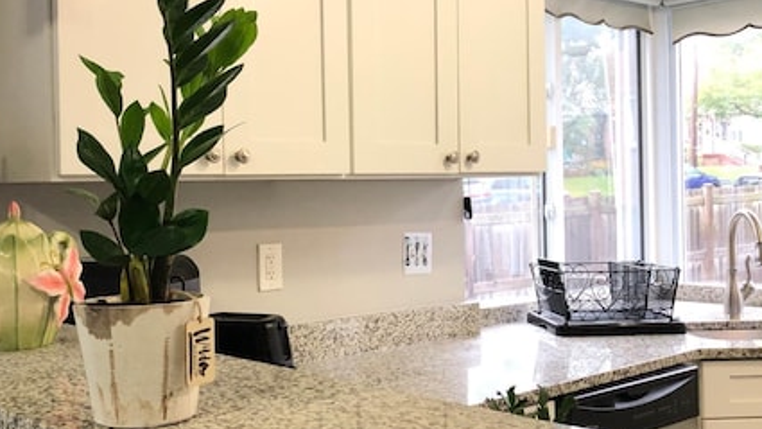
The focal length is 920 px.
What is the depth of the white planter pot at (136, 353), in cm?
91.9
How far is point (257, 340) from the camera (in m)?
1.842
